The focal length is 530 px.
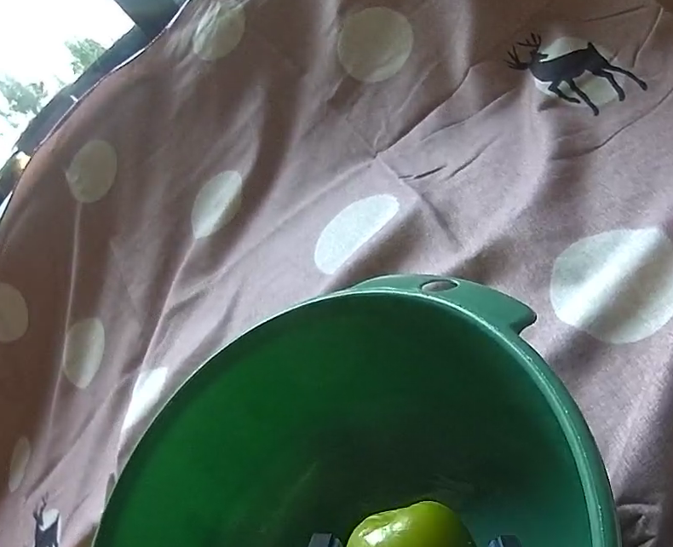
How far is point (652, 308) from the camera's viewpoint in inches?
7.57

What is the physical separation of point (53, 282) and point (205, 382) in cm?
41.4

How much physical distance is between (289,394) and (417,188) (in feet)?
0.582

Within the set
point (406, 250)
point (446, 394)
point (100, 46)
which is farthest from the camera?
point (100, 46)

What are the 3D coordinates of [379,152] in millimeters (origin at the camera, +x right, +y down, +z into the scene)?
(31, -96, 404)

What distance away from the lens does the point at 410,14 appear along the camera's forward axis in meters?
0.399

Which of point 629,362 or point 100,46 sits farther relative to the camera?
point 100,46

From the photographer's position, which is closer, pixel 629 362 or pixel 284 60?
pixel 629 362

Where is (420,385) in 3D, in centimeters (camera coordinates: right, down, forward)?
(3.1, 4.1, 18.8)

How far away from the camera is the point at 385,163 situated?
1.270 feet

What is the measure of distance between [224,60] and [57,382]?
362mm

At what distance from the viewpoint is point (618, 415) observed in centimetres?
17.0

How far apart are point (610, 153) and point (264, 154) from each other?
0.289m

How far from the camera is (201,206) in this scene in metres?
0.478

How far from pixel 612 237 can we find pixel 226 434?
0.665ft

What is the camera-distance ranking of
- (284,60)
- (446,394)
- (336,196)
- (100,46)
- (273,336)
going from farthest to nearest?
1. (100,46)
2. (284,60)
3. (336,196)
4. (273,336)
5. (446,394)

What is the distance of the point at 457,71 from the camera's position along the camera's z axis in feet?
1.249

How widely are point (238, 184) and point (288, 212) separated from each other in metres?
0.071

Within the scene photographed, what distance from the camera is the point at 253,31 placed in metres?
0.474

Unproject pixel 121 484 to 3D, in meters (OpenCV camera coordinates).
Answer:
(-0.097, 0.085, 0.203)

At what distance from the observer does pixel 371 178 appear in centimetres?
38.5

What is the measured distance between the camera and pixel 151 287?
1.531 feet

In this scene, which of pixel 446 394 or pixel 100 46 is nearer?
pixel 446 394
